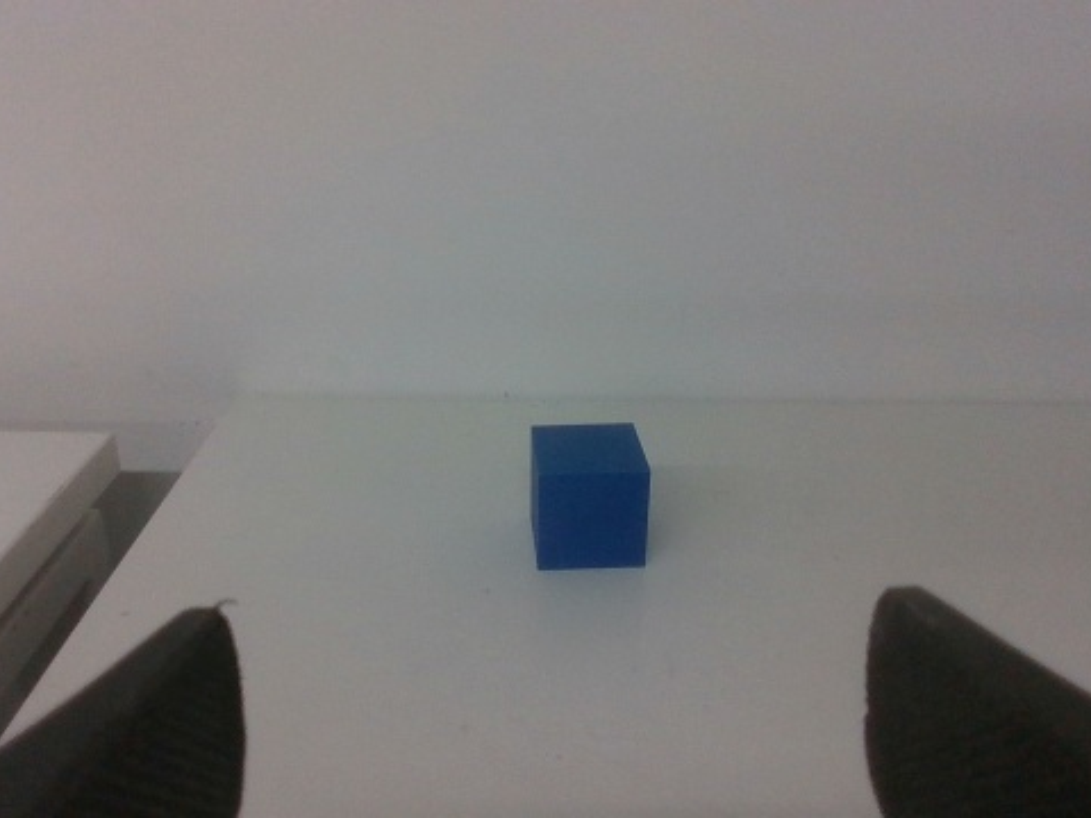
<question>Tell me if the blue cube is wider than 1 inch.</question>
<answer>Yep</answer>
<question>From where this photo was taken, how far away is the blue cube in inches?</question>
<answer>17.7 inches</answer>
